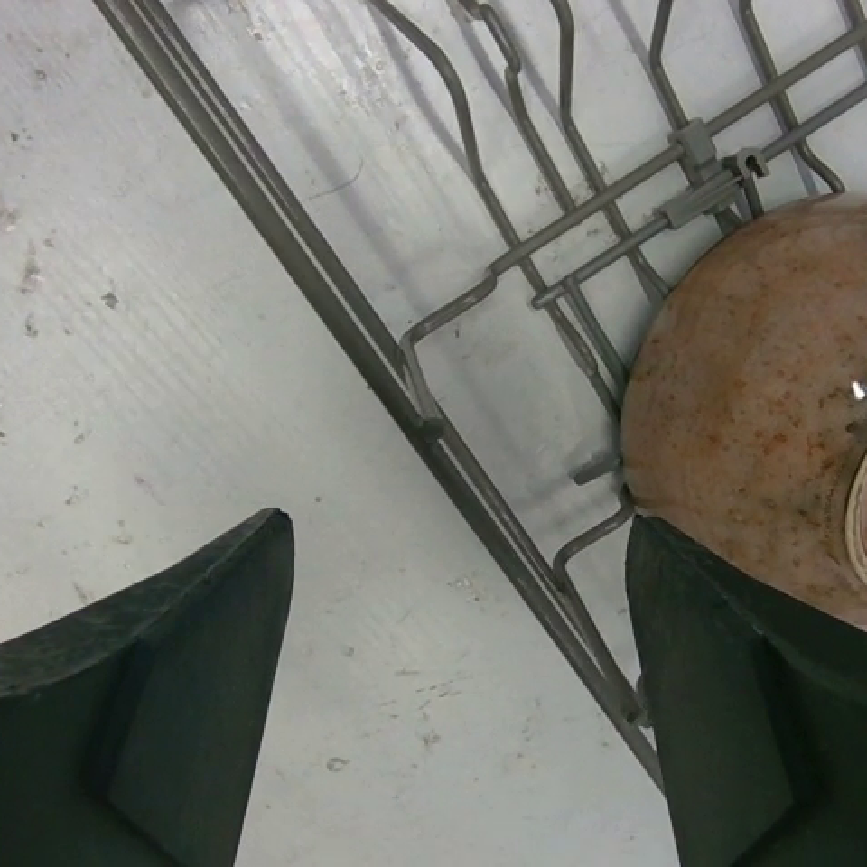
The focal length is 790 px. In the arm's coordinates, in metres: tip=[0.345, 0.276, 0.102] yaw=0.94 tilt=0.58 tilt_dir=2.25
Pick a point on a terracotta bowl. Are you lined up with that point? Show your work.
Terracotta bowl: at (858, 425)
Where the gripper would land: (409, 398)
Error right in the picture ~ 0.097 m
Error up in the picture ~ 0.010 m, after correcting for the viewing angle (in raw pixels, the point is below the landing spot)
Picture right, in the arm's axes = (cos(yaw), sin(yaw)) = (cos(0.94), sin(0.94)) = (0.590, 0.808)
Picture up, in the arm's axes = (-sin(yaw), cos(yaw)) = (-0.808, 0.590)
Move = error right * picture right + error up * picture up = 0.097 * (0.590, 0.808) + 0.010 * (-0.808, 0.590) = (0.049, 0.084) m
Target = tip + move = (0.345, 0.276) + (0.049, 0.084) = (0.394, 0.360) m
Length of the move = sqrt(0.049**2 + 0.084**2) = 0.097 m
Lined up (within 0.02 m)? 0.097 >= 0.02, so no
